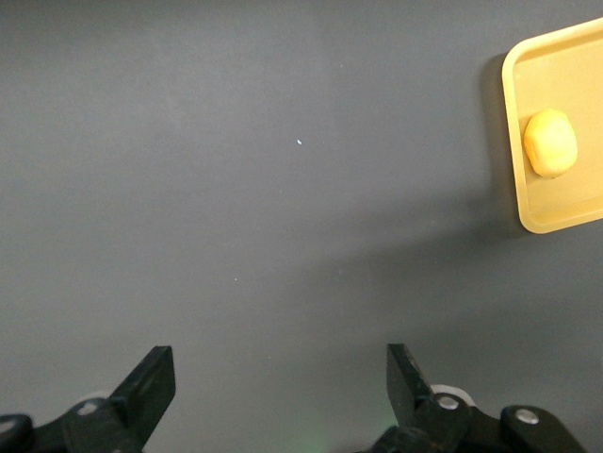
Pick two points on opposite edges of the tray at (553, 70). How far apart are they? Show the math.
Actual size ≈ 26.3 cm
Edges: (552, 32), (552, 230)
Size in pixels = 230 - 32 = 198 px
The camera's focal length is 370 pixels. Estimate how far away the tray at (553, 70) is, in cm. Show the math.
Depth = focal length * actual size / size in pixels = 370 * 26.3 / 198 = 49.1 cm
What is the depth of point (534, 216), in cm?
53.2
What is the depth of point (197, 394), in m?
0.605
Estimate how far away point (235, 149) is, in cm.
50.9
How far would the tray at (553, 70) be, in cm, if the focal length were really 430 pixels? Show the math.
Depth = focal length * actual size / size in pixels = 430 * 26.3 / 198 = 57.1 cm
